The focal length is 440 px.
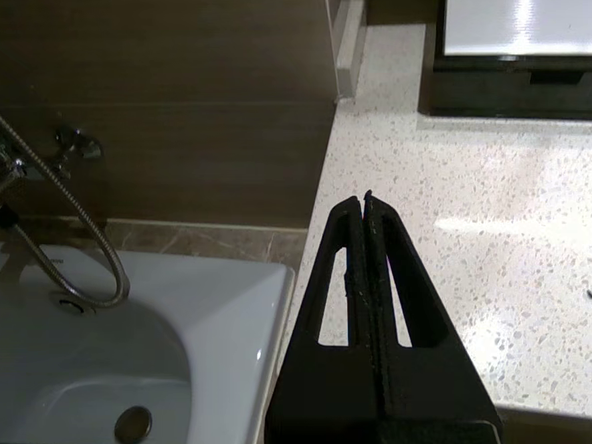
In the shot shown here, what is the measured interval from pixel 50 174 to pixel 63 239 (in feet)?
0.926

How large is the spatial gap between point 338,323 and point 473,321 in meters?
0.099

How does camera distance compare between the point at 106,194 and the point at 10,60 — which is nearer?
the point at 10,60

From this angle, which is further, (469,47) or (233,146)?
(233,146)

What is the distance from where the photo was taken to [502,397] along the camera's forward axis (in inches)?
10.78

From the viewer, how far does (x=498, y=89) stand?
0.397 m

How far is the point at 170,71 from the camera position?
19.61 inches

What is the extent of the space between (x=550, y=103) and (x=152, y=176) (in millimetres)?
524

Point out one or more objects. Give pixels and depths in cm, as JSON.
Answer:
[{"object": "bathtub", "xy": [51, 362], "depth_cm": 91.7}, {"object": "box", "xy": [560, 47], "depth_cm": 37.0}]

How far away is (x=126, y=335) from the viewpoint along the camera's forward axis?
2.534 feet

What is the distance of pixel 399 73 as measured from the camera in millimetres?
497

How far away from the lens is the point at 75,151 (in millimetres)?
613

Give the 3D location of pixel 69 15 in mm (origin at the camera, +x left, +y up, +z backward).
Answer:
(231, 212, -467)

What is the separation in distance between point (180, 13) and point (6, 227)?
38.7 centimetres

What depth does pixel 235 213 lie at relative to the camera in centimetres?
69.8

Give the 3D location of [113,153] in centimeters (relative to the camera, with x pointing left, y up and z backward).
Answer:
(25.5, 9.6, -63.1)

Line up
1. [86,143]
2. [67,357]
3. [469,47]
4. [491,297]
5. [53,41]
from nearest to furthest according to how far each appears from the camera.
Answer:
[491,297]
[469,47]
[53,41]
[86,143]
[67,357]

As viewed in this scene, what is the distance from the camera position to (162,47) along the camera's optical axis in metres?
0.475
